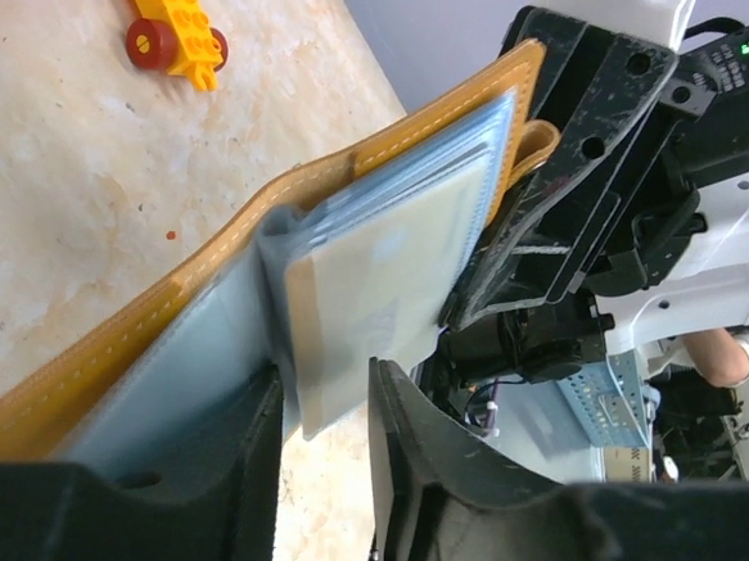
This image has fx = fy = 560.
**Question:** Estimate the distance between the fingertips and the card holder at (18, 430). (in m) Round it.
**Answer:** 0.08 meters.

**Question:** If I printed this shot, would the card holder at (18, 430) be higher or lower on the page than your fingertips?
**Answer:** Lower.

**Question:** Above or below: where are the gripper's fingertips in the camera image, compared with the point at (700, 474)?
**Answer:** Above.

